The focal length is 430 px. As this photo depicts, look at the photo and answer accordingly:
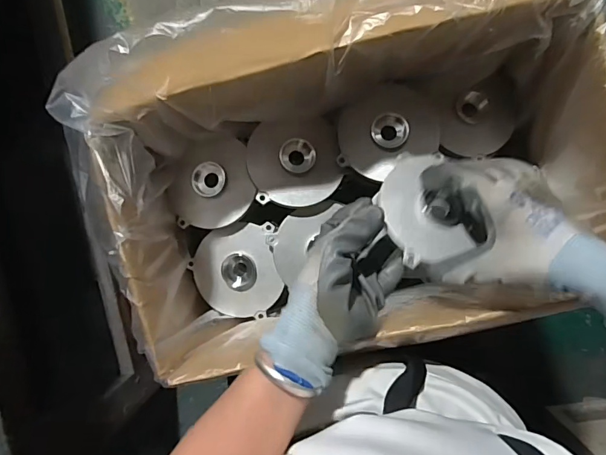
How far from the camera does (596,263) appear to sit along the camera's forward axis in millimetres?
304

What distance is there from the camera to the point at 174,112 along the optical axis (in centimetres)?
38.2

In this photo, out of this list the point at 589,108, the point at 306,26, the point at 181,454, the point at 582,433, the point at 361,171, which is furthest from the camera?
the point at 582,433

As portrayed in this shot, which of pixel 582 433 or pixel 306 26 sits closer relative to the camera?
pixel 306 26

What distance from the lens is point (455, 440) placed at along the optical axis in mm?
276

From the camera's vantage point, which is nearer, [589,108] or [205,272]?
[589,108]

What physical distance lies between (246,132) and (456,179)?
0.830 ft

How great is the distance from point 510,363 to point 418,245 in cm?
115.8

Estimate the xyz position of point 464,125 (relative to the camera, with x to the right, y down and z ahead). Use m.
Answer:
(0.190, -0.120, 0.512)

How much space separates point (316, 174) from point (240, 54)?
0.174 m

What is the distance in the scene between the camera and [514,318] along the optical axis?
1.250 ft

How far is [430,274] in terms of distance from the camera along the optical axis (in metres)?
0.383

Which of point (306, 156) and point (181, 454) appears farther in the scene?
point (306, 156)

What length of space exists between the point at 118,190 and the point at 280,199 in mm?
172

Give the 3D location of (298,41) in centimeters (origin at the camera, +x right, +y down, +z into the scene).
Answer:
(-0.4, -15.2, 35.4)

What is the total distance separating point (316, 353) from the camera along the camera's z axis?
0.330 meters

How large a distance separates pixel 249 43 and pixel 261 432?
0.300m

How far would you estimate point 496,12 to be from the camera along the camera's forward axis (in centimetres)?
35.6

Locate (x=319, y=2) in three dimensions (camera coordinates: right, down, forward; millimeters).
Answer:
(13, -181, 348)

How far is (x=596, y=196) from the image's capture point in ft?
1.308

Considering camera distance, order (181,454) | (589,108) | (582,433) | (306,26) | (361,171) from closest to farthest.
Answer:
(181,454) < (306,26) < (589,108) < (361,171) < (582,433)

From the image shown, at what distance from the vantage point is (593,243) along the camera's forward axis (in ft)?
1.019

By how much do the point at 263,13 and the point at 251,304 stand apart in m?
0.329
